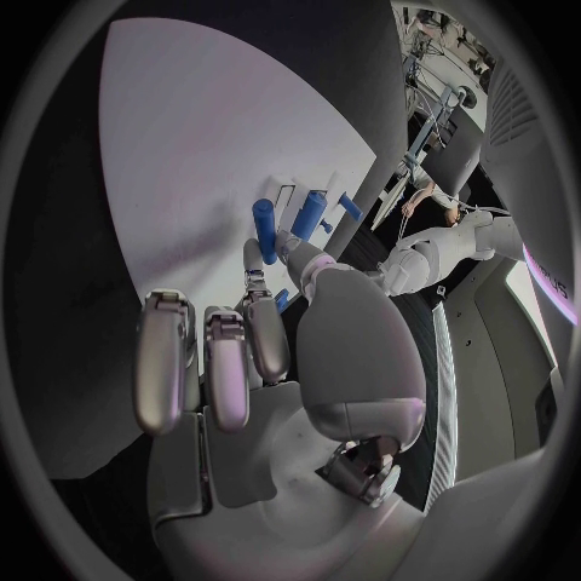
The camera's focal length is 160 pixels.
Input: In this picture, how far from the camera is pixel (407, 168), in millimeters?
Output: 1084 millimetres
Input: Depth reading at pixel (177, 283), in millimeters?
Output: 113 millimetres
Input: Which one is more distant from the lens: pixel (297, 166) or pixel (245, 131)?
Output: pixel (297, 166)
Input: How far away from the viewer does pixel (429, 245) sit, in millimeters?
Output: 307 millimetres
